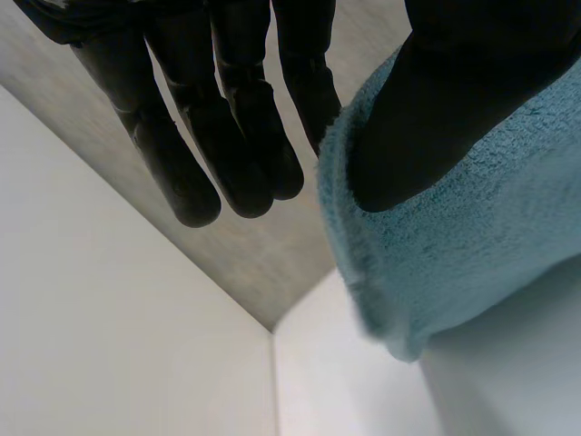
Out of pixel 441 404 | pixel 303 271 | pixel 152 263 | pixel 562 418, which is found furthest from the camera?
pixel 303 271

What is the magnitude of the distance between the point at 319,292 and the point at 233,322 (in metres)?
0.185

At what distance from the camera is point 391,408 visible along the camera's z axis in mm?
391

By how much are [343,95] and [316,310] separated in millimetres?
424

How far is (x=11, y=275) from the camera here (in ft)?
1.274

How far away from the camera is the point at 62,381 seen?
0.345 metres

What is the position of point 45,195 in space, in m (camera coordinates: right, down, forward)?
(-0.366, -0.038, 0.527)

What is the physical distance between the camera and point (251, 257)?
757 millimetres

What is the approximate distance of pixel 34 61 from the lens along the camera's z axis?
63.9 centimetres

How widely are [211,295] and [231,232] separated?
0.136 meters

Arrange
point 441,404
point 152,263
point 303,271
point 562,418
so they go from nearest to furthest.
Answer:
point 562,418 < point 441,404 < point 152,263 < point 303,271

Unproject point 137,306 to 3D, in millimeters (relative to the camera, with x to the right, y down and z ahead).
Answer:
(-217, 121, 501)

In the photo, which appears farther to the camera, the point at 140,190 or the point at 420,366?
the point at 140,190

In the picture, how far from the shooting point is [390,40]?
2.250 feet

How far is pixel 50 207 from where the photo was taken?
0.517 m

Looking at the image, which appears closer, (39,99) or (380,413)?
(380,413)

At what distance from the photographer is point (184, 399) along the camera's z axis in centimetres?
43.5

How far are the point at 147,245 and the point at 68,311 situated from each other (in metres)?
0.239

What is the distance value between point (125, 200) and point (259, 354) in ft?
1.299

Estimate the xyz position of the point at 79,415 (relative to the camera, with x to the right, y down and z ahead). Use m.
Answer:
(-0.200, 0.183, 0.332)

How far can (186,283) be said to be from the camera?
0.646m

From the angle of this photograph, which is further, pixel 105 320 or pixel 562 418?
pixel 105 320

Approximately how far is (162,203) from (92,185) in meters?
0.128
